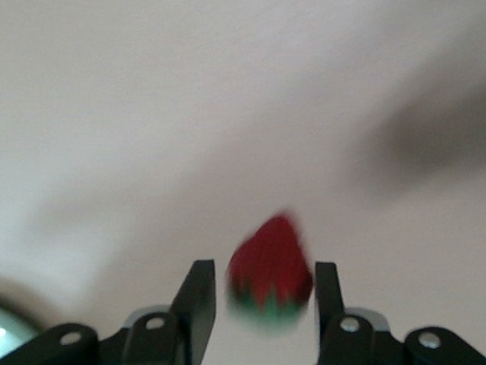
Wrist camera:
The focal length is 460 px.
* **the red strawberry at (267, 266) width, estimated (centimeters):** 2.7
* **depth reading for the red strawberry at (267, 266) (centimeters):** 15.0
